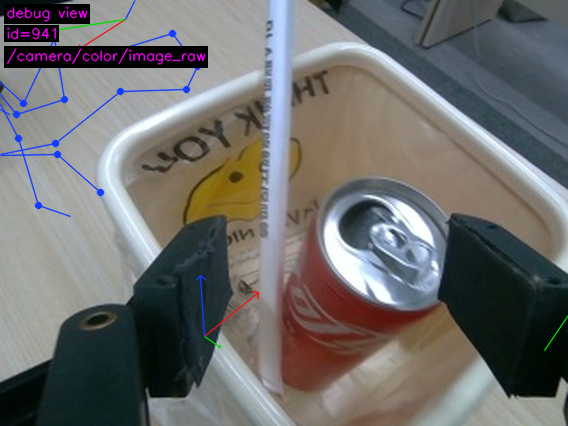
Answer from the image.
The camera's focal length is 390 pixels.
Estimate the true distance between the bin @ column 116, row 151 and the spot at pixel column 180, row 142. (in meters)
0.031 metres.

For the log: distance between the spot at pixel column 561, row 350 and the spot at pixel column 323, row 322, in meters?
0.086 metres.

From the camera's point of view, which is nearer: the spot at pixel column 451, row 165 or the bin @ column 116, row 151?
The bin @ column 116, row 151.

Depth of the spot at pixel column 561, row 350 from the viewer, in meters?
0.068 metres.

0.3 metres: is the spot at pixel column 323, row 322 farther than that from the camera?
Nope.

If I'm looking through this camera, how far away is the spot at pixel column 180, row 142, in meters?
0.176 metres.

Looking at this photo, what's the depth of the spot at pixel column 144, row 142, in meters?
0.162 metres.

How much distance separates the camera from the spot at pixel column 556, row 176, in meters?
1.302 metres.

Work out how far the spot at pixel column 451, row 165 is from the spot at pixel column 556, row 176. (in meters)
1.409 metres.

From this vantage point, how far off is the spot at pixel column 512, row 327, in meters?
0.071 metres.

